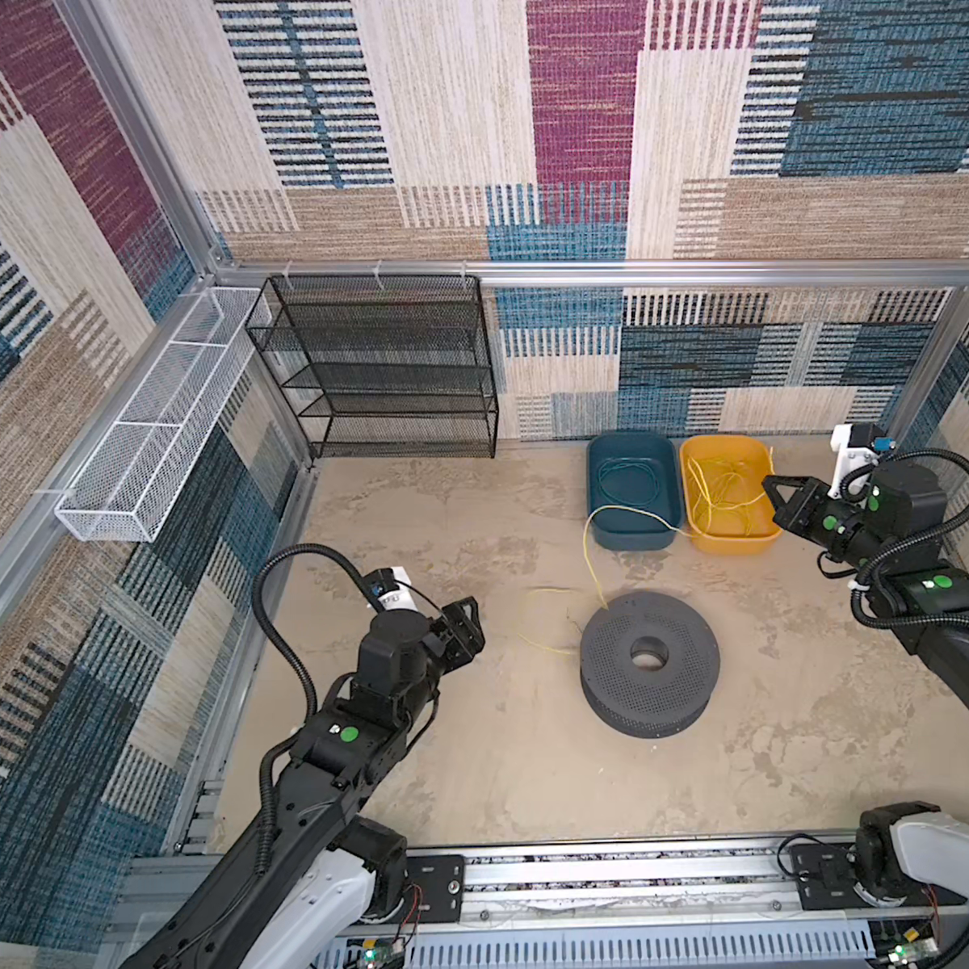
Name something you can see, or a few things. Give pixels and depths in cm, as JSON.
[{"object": "dark grey spool", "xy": [650, 661], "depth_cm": 92.6}, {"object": "black wire shelf rack", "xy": [364, 365], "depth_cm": 112.2}, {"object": "aluminium base rail", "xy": [677, 903], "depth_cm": 73.3}]
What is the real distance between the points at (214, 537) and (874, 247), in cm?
113.8
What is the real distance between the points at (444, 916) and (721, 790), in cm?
37.8
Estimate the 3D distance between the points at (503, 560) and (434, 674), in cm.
39.0
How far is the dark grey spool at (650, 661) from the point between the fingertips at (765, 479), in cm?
33.1
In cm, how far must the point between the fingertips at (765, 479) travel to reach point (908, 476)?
20.7
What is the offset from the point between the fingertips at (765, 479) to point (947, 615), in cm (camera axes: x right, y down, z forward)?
8.4, 12.9, -24.8
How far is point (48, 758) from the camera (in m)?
0.649
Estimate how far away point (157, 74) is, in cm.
76.8
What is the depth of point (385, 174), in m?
0.866
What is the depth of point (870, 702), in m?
0.895
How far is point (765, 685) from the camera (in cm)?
91.0
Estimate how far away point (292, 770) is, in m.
0.528
